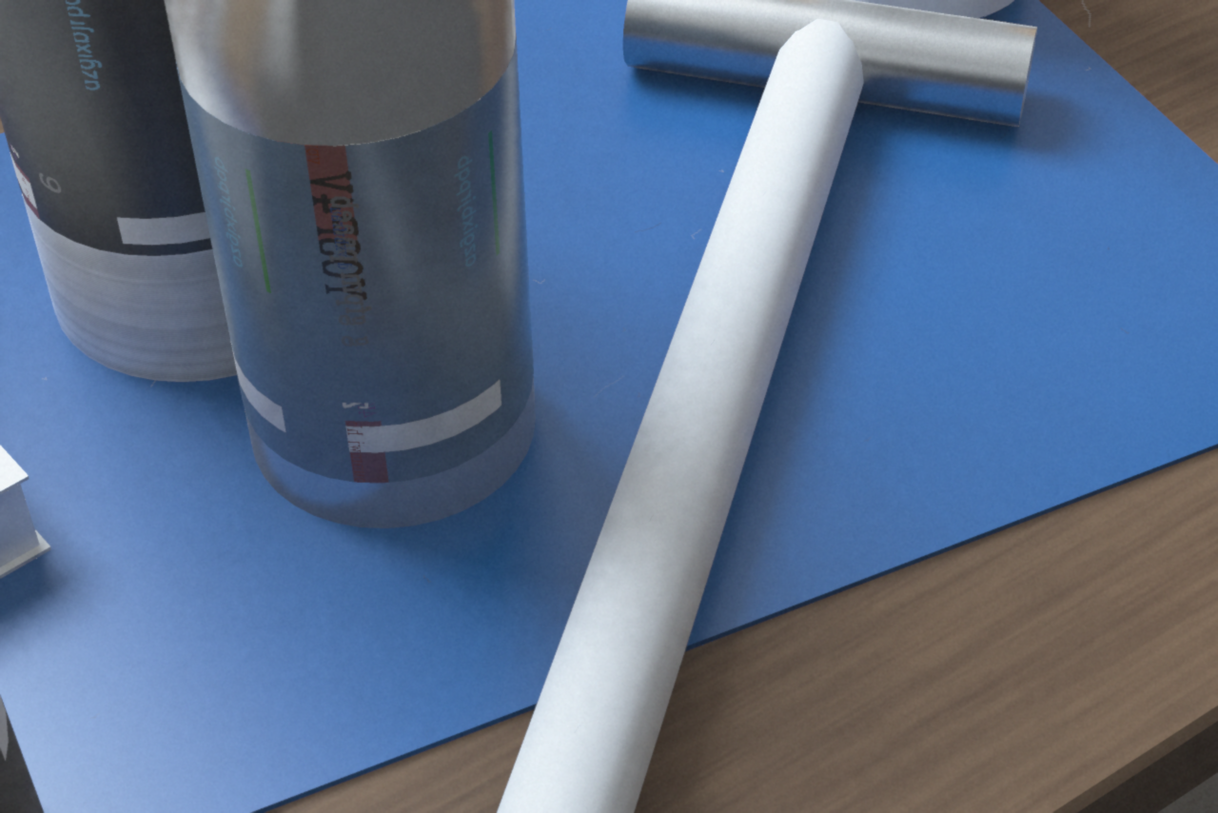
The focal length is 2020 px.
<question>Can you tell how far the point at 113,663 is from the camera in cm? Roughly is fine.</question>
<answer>About 43 centimetres.</answer>
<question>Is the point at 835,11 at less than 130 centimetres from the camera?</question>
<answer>Yes.</answer>
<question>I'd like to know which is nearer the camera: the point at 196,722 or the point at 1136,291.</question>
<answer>The point at 196,722.</answer>
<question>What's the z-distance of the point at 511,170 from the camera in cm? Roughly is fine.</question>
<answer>About 41 centimetres.</answer>
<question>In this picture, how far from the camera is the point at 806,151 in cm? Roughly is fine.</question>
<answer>About 51 centimetres.</answer>
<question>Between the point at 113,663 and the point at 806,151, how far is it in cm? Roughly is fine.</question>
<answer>About 21 centimetres.</answer>
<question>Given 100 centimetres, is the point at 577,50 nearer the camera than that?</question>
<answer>Yes.</answer>
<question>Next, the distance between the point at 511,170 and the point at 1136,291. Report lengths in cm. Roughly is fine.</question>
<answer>About 18 centimetres.</answer>
